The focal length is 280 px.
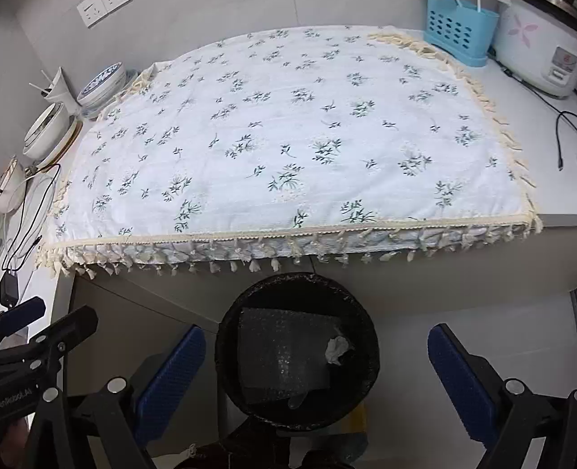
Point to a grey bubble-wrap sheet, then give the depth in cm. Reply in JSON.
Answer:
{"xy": [281, 354], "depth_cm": 51.2}

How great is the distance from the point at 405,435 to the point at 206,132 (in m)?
1.134

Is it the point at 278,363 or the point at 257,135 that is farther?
the point at 278,363

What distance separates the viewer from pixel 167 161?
0.395 m

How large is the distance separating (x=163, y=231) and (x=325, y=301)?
0.330m

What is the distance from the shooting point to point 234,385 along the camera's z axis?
17.11 inches

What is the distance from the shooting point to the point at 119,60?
0.574 metres

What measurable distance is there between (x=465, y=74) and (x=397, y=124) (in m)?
0.229

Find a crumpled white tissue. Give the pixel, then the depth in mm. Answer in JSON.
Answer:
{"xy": [337, 348], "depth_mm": 544}

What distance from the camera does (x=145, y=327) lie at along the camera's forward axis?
1.985 feet

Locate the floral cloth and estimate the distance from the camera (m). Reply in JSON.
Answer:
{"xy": [295, 146], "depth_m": 0.352}

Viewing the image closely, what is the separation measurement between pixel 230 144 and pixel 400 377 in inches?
38.28

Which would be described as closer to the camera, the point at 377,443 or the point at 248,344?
the point at 248,344

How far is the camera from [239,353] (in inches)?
18.76

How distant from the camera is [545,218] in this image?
9.81 inches

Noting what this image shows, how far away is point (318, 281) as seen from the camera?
1.561 feet

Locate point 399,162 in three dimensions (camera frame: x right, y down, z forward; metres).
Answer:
(0.130, -0.087, 0.305)

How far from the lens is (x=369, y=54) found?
17.61 inches

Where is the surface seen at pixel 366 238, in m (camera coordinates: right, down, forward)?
(0.090, 0.004, 0.311)

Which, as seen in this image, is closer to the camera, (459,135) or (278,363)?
(459,135)
